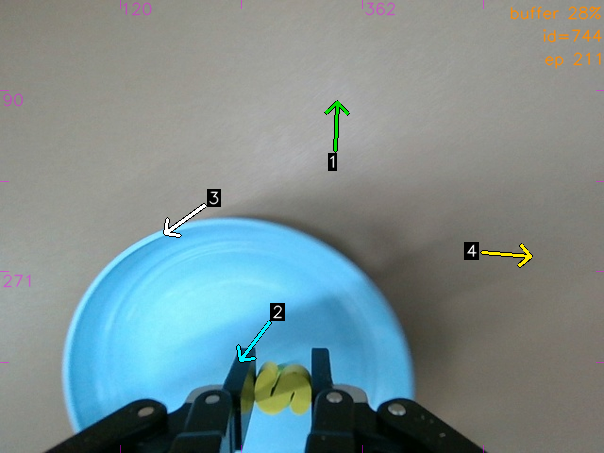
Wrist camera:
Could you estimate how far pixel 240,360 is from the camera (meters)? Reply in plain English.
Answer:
Roughly 0.149 m from the viewpoint.
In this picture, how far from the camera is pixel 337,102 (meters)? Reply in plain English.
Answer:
0.204 m or so.
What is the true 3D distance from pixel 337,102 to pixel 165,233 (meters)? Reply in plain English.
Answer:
Around 0.118 m.
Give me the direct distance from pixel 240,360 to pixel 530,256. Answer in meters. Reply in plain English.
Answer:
Just about 0.172 m.
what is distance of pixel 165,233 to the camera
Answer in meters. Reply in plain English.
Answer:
It's roughly 0.194 m from the lens.
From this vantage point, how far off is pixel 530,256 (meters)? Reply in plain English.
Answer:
0.209 m from the camera.
